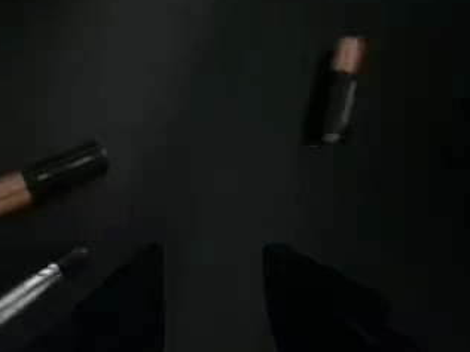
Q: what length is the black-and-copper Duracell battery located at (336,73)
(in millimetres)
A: 50 mm
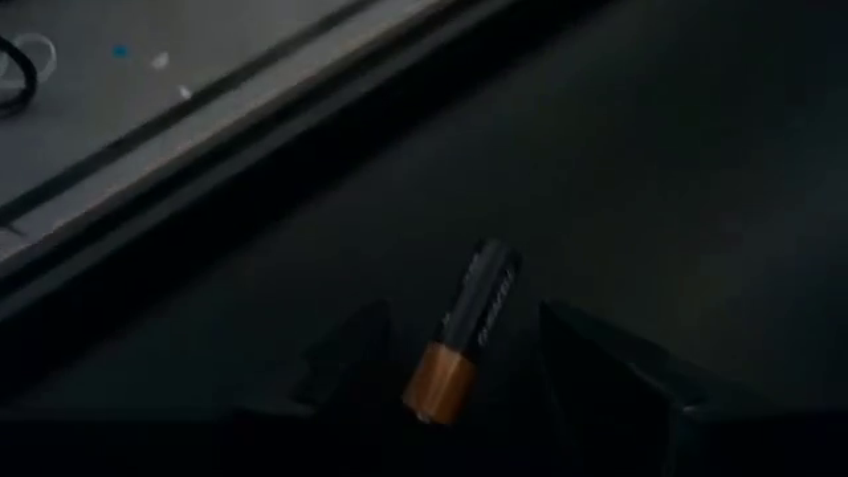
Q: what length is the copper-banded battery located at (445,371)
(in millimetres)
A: 52 mm
